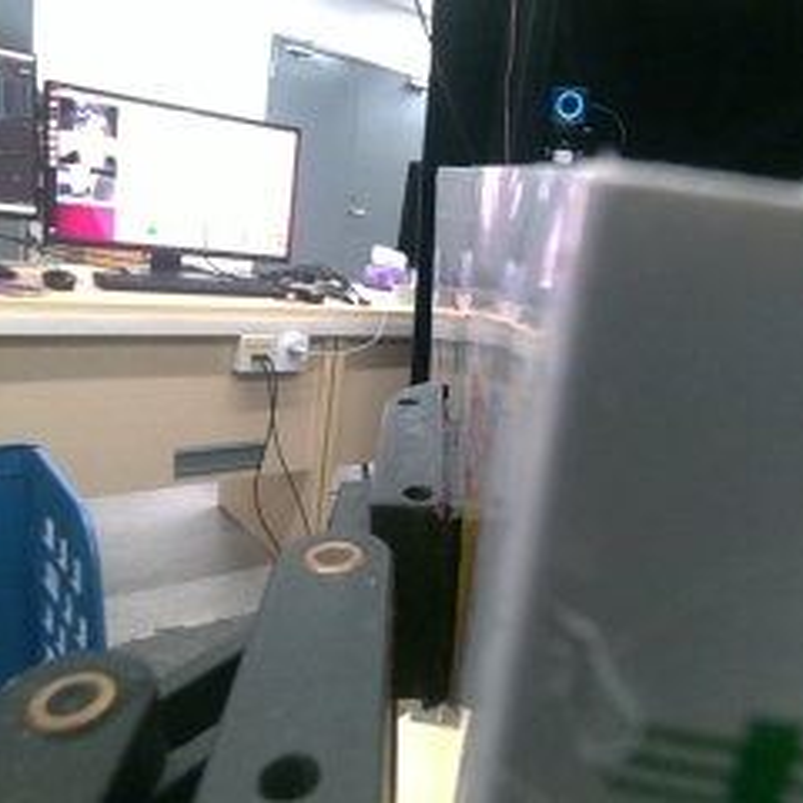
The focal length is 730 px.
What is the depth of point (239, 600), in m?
1.821
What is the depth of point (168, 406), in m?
1.565
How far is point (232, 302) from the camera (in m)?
1.671
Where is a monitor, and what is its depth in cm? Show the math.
Location: (168, 175)
Endpoints: (49, 164), (293, 211)
Size in the image = sqrt((293 - 49)**2 + (211 - 164)**2) = 248 px
Physical size ~ 59.6 cm
Distance = focal length * physical size / size in the image = 730 * 59.6 / 248 = 175.4 cm
